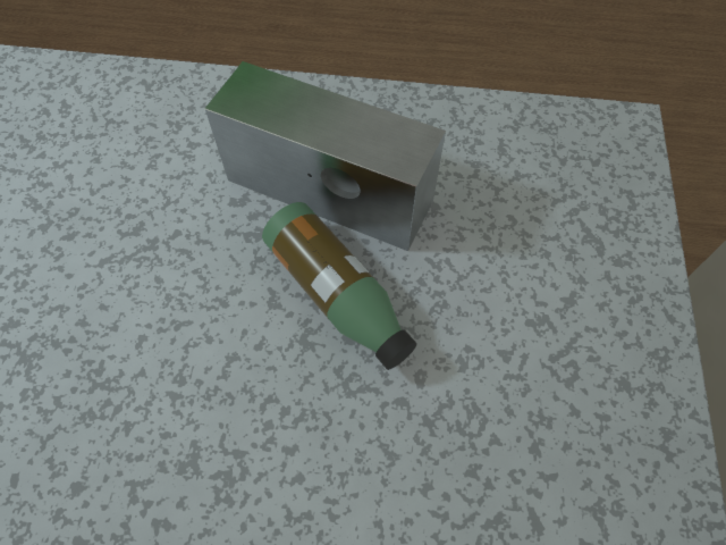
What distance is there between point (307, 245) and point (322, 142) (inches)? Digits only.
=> 3.2
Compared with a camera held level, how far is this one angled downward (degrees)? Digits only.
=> 61
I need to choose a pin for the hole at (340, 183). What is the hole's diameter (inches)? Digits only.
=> 1.4
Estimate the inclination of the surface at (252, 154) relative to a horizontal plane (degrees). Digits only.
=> 90
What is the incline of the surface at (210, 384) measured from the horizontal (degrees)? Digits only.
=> 0
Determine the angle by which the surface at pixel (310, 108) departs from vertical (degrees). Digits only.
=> 90
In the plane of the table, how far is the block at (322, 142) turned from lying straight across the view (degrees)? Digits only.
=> 25
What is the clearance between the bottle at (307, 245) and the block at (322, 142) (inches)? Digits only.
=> 0.4
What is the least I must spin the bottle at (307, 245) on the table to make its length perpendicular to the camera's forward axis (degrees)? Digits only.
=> 52
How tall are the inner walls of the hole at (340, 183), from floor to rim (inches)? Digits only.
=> 0.3
